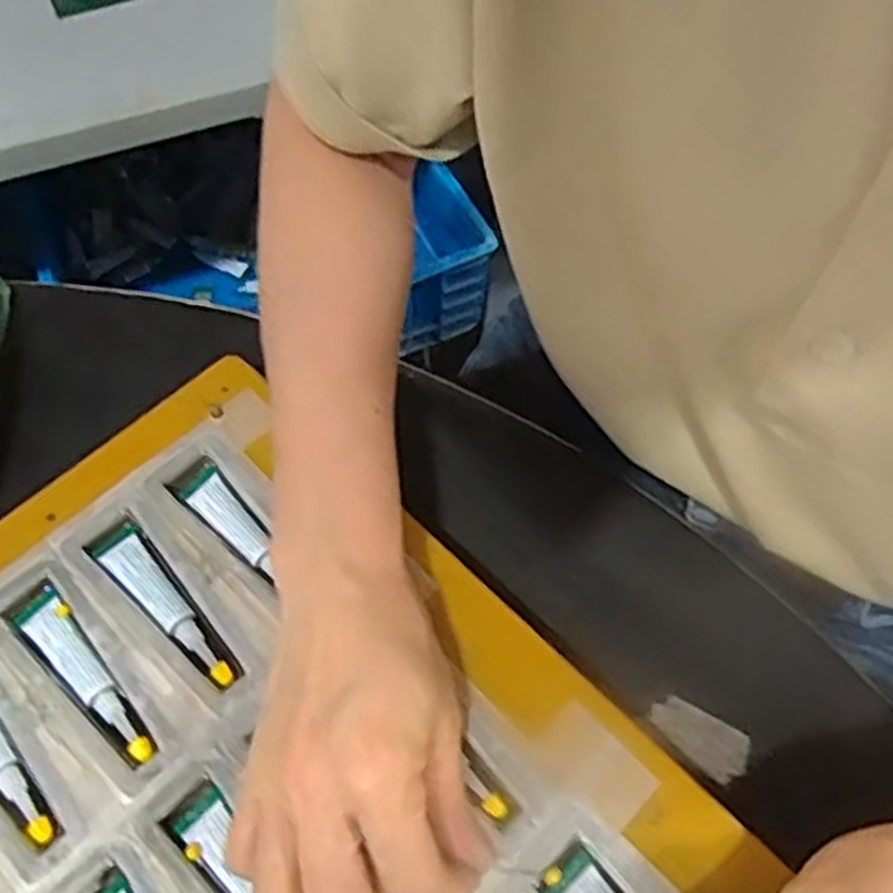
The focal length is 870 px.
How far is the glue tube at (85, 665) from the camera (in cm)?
34.7
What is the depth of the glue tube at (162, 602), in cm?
36.1
